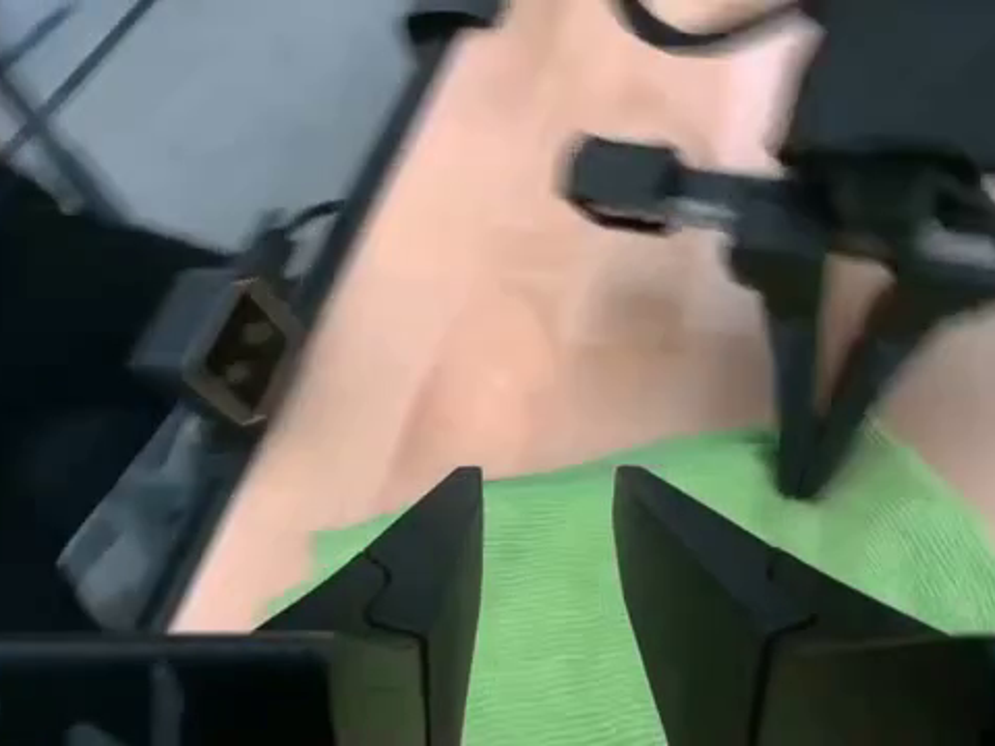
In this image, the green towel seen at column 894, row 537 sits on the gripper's right.
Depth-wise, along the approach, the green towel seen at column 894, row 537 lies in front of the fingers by 8.2 centimetres.
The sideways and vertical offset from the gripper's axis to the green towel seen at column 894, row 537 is 11.2 centimetres to the right and 6.5 centimetres down.
